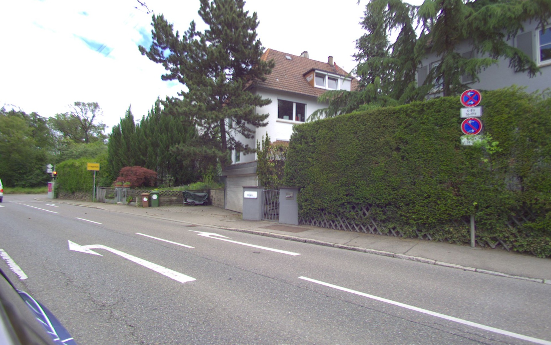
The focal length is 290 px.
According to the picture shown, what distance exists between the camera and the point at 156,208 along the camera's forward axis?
18.7 metres

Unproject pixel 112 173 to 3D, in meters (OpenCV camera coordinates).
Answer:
(-13.29, 0.19, 23.91)

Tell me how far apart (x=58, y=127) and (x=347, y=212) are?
93695mm

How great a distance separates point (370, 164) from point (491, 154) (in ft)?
9.05

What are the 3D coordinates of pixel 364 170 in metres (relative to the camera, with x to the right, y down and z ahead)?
(2.74, -0.01, 8.36)

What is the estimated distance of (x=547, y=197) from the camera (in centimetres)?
574

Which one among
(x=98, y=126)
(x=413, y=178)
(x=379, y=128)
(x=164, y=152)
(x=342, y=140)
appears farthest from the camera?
(x=98, y=126)

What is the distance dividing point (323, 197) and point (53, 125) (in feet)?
304

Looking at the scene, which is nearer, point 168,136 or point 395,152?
point 395,152

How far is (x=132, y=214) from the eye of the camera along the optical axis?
622 inches

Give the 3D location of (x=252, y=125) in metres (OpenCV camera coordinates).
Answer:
(-1.24, -2.95, 18.97)

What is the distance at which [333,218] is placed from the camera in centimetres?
924

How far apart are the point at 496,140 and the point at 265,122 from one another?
13757 mm

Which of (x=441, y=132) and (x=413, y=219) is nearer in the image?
(x=441, y=132)

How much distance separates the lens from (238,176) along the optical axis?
15.5m

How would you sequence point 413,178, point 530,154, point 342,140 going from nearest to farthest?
1. point 530,154
2. point 413,178
3. point 342,140

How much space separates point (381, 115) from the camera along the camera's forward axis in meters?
8.28

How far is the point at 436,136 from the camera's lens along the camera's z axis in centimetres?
717

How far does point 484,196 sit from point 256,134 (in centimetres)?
1365

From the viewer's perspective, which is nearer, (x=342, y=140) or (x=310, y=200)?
(x=342, y=140)

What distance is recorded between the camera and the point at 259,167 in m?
12.2

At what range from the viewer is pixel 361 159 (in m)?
8.44

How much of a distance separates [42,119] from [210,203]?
266 feet
